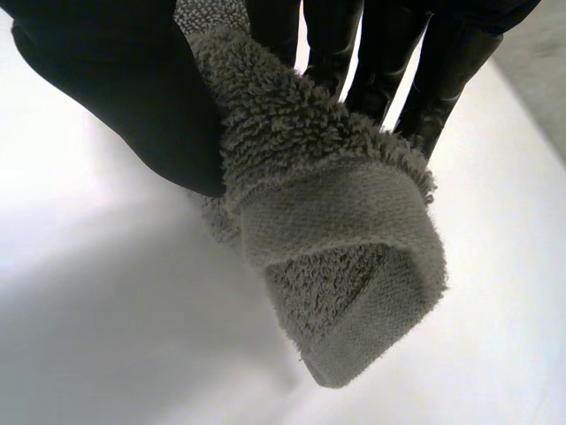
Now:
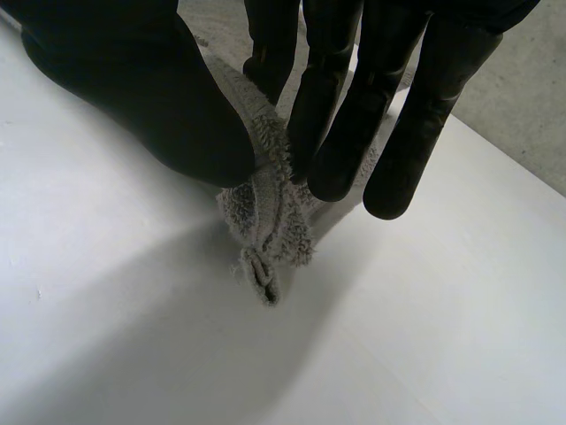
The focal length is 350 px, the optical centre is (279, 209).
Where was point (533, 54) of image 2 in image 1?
out of view
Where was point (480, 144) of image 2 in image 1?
[546, 145]
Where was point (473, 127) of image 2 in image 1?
[549, 124]
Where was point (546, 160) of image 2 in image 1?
out of view
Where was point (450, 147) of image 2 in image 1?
[513, 141]
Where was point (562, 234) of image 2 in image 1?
out of view
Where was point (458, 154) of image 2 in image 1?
[518, 150]
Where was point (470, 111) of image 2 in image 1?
[553, 107]
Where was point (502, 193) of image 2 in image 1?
[544, 199]
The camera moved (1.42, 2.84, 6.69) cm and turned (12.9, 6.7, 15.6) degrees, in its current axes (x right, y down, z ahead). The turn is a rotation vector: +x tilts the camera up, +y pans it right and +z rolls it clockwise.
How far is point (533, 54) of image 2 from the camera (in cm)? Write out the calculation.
In image 1: out of view, so can't triangulate
Depth ≈ 51.7 cm
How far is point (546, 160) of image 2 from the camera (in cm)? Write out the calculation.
In image 1: out of view, so can't triangulate
Depth ≈ 55.3 cm
